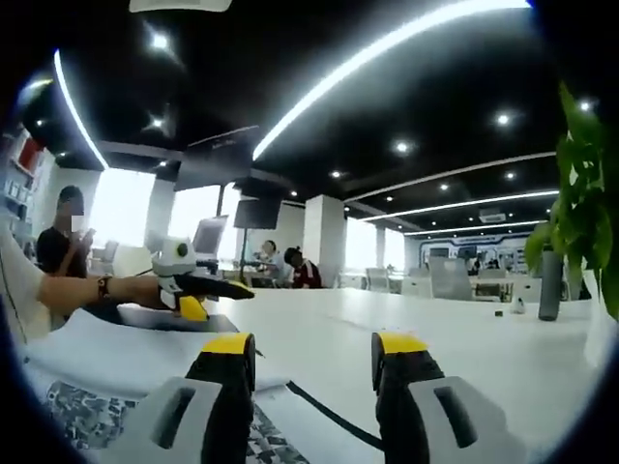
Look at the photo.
Comparing the spot at pixel (302, 399) with the spot at pixel (180, 219), the object at greater depth is the spot at pixel (180, 219).
Seen from the camera, the spot at pixel (377, 262) lies at a depth of 5.87 meters.
Of the spot at pixel (473, 242) and the spot at pixel (170, 217), the one with the larger depth is the spot at pixel (473, 242).
In camera coordinates, the spot at pixel (181, 128) has a depth of 2.44 meters.
